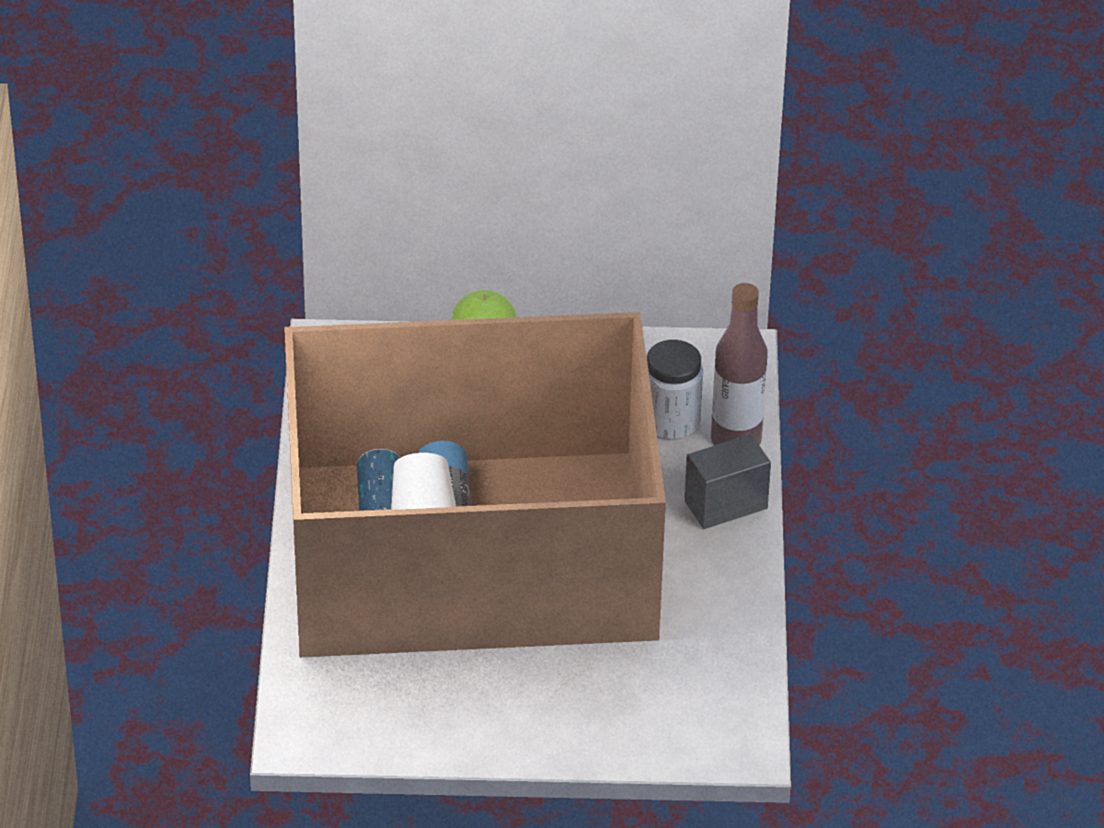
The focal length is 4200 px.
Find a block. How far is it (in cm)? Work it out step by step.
Location: (727, 481)
Edge pixels: (684, 495), (770, 467)
Apparent size = sqrt((770 - 684)^2 + (495 - 467)^2) = 90 px
Real size ≈ 10.5 cm
Depth = focal length * real size / apparent size = 4200 * 10.5 / 90 = 490.0 cm
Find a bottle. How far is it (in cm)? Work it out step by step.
Location: (740, 372)
Edge pixels: (715, 362), (767, 366)
Apparent size = sqrt((767 - 715)^2 + (366 - 362)^2) = 52 px
Real size ≈ 5.9 cm
Depth = focal length * real size / apparent size = 4200 * 5.9 / 52 = 476.5 cm
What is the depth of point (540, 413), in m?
4.815
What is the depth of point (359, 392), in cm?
476.9
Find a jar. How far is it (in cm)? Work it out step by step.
Location: (675, 387)
Edge pixels: (671, 340), (684, 436)
Apparent size = sqrt((684 - 671)^2 + (436 - 340)^2) = 97 px
Real size ≈ 11.6 cm
Depth = focal length * real size / apparent size = 4200 * 11.6 / 97 = 502.3 cm
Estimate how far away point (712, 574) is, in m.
4.740
